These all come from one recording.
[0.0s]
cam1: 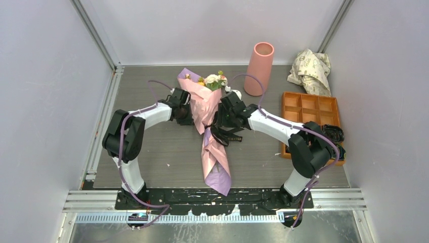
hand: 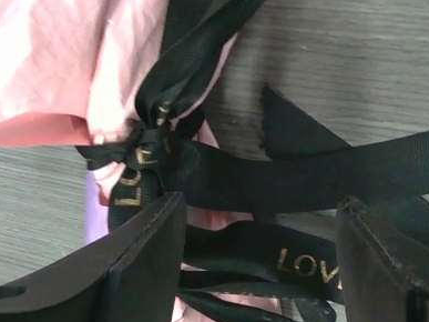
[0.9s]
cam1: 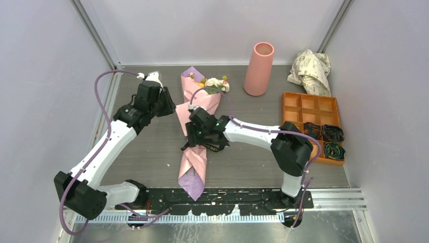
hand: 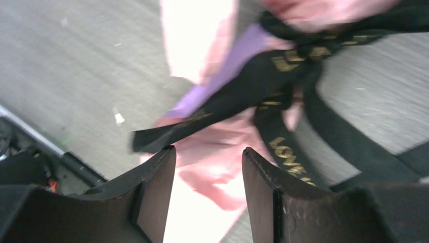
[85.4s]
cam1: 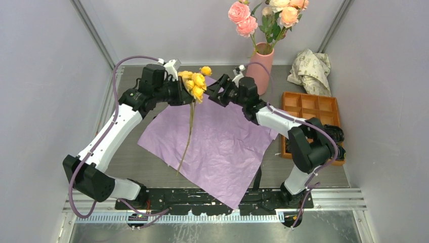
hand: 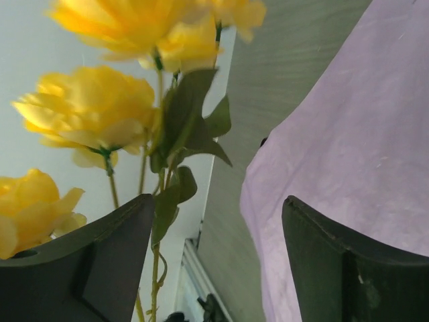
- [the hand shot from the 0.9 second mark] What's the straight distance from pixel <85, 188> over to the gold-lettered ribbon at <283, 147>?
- 11.3 inches
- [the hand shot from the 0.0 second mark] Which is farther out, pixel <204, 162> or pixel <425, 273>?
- Pixel <204, 162>
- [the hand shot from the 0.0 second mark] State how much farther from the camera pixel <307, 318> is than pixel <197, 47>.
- 2.4 inches
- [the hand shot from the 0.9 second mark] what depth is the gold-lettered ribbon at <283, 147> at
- 6.7 inches
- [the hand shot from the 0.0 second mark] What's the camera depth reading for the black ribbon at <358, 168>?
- 7.9 inches
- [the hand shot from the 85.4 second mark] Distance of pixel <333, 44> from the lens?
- 14.1 inches
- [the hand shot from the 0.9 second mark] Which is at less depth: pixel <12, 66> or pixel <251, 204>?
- Pixel <251, 204>
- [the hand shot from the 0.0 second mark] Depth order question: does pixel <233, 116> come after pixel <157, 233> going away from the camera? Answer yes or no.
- Yes
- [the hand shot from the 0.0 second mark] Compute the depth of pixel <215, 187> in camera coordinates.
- 7.7 inches
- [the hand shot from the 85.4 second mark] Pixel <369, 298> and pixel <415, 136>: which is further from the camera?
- Pixel <415, 136>
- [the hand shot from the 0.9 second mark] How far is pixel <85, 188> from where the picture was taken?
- 12.3 inches
